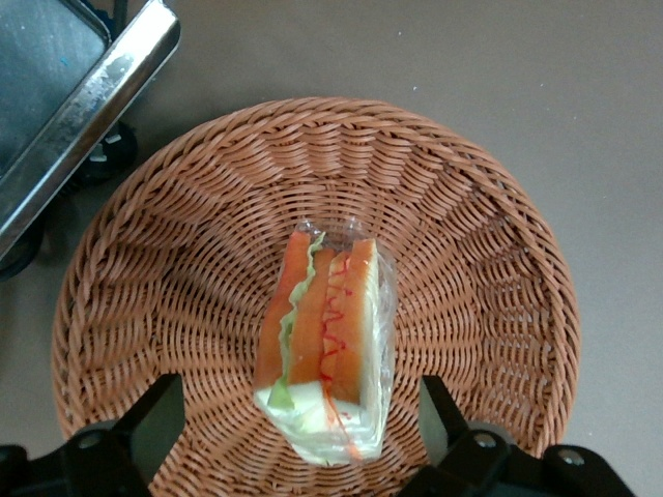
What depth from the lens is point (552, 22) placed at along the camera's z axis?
268 mm

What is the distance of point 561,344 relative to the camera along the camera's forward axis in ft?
0.737

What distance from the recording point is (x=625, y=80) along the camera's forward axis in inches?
10.86

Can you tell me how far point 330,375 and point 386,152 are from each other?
134 mm

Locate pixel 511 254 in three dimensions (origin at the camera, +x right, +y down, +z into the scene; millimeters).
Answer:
(103, 0, 234)

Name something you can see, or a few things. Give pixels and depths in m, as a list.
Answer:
- sandwich (326, 343): 0.158 m
- basket (167, 269): 0.250 m

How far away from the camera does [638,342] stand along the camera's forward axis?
0.296m

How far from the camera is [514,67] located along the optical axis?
0.269m

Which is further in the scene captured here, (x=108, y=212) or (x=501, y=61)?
(x=501, y=61)

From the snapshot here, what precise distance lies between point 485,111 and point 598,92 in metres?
0.081

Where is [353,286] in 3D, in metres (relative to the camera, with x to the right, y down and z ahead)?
(0.009, 0.015, 0.193)

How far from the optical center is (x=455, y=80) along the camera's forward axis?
267 millimetres

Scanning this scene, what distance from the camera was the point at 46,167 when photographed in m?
0.177

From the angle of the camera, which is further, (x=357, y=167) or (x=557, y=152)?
(x=557, y=152)

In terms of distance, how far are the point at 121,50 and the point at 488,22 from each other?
0.738 ft

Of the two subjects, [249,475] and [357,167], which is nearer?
[357,167]

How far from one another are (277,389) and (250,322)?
0.116m

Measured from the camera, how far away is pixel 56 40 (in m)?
0.199
